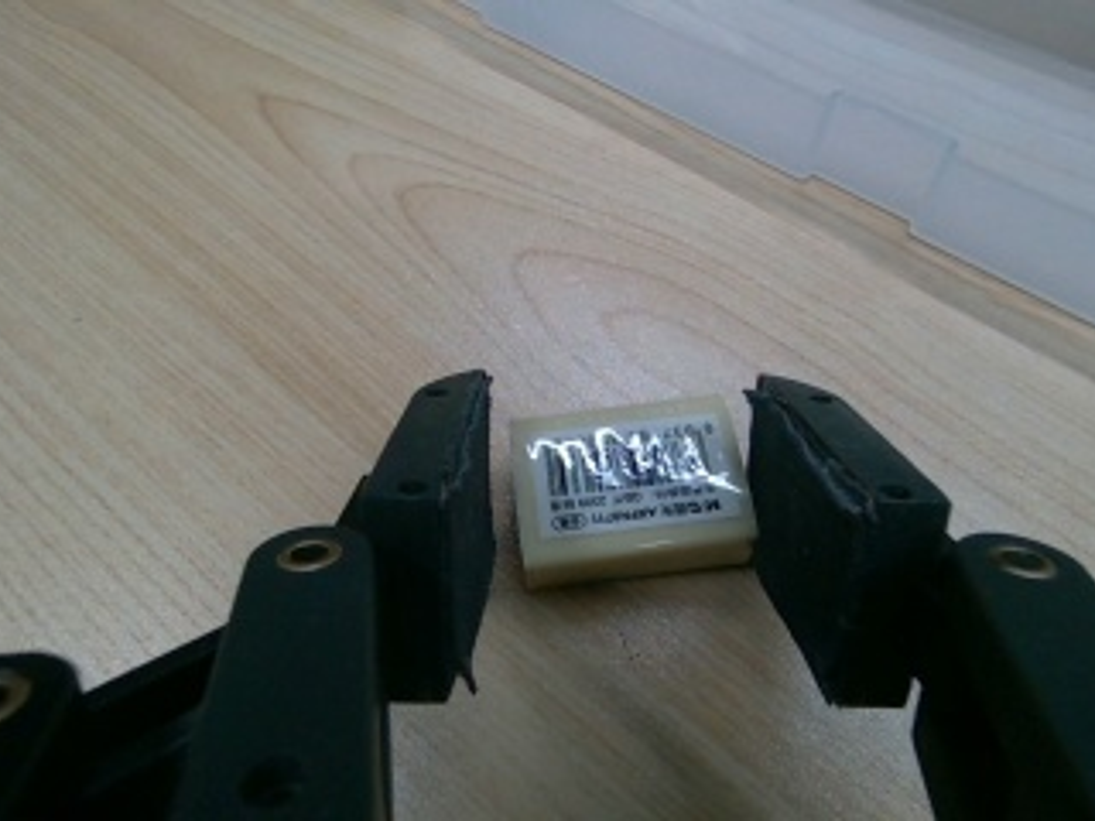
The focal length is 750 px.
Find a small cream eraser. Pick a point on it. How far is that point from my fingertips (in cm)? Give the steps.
Where the fingertips would meet: pixel (618, 453), depth ≈ 11.2 cm
Small cream eraser: pixel (634, 504), depth ≈ 10.6 cm
Ahead = object depth - fingertip depth = 10.6 - 11.2 = -0.6 cm
Right of the fingertips ≈ 0.2 cm
Down from the fingertips ≈ 0.7 cm
Distance = √(ahead² + right² + down²) = √((-0.6)² + 0.2² + 0.7²) = 0.9 cm
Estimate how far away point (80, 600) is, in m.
0.109
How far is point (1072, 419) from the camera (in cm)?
12.0
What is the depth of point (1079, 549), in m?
0.109
